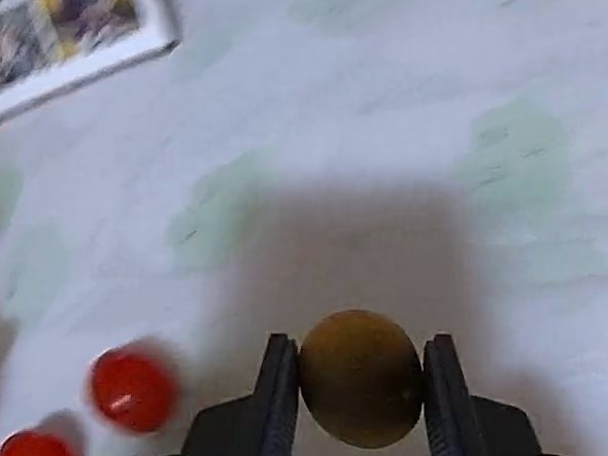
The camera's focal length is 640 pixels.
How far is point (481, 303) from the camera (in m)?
0.197
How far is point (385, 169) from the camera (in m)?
0.256
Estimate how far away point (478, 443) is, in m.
0.082
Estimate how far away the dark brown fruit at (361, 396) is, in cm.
12.2
